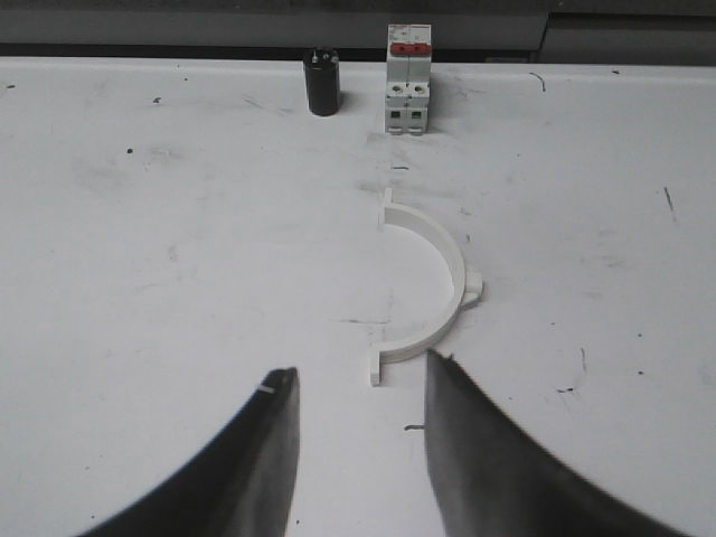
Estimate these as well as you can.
Query: For the hand to aim right at the dark cylinder, up or down according to its camera?
Result: Up
Query: How much more must the gripper move forward for its fingers to be level with the dark cylinder, in centimeters?
Result: Approximately 38.6 centimeters
Query: Give me the side offset to the dark cylinder, measured from the fingertips. I need it in centimeters.
Result: 3.5 centimeters left
